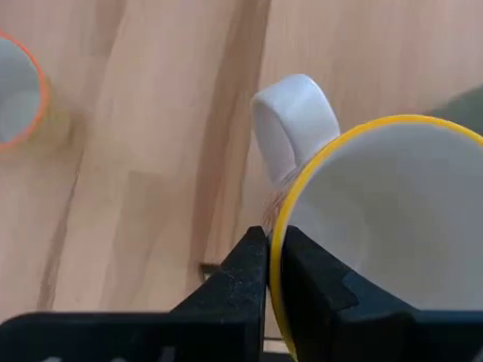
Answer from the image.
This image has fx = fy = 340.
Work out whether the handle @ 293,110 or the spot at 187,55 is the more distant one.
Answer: the spot at 187,55
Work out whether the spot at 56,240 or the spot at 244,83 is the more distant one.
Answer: the spot at 244,83
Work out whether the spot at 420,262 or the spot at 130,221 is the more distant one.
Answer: the spot at 130,221
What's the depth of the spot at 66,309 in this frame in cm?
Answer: about 32.6 cm
